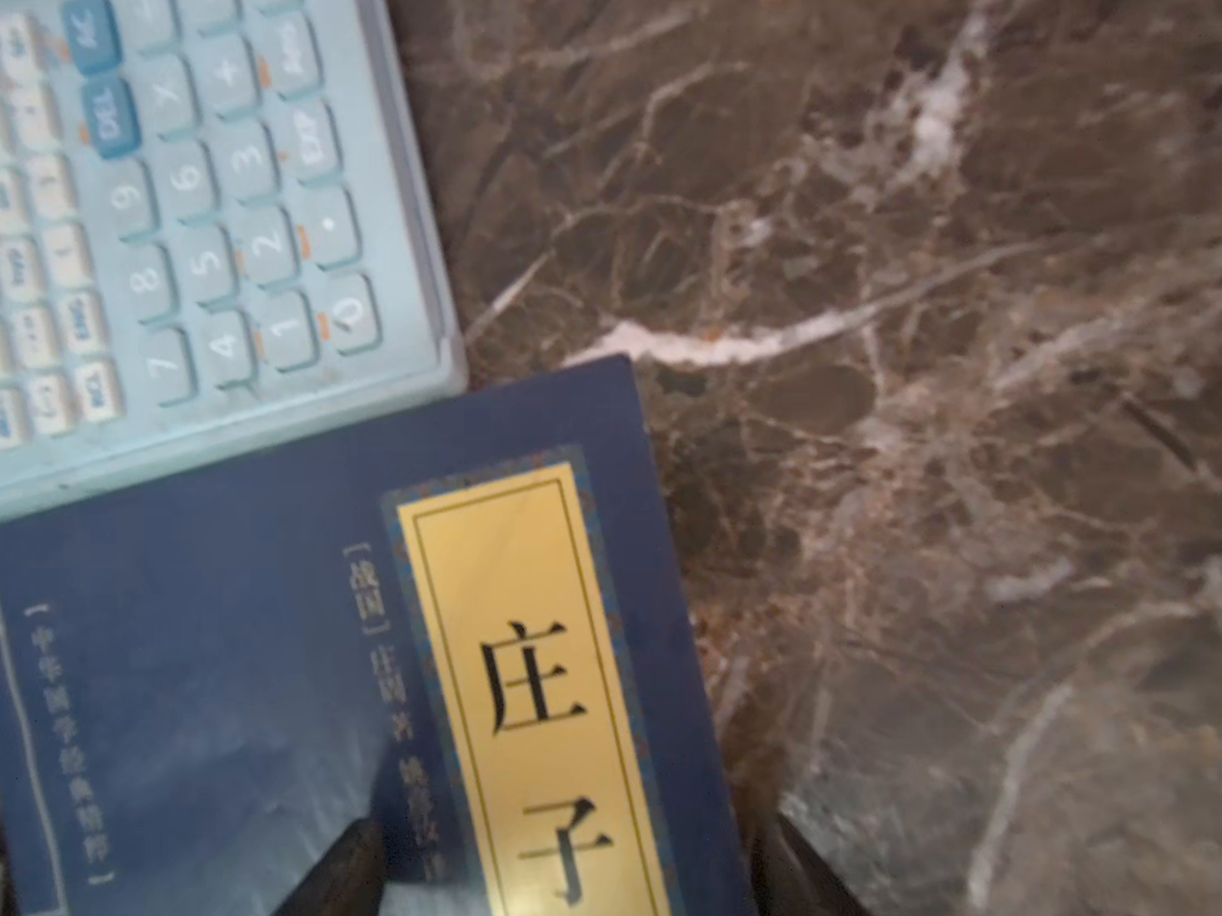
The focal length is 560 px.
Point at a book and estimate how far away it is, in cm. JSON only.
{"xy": [361, 621], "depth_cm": 8.5}
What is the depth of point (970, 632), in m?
0.101
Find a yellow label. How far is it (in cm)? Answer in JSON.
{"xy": [500, 552], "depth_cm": 8.3}
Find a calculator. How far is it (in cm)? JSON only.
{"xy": [106, 250], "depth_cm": 9.3}
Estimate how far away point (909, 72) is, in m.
0.101
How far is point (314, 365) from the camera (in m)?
0.092
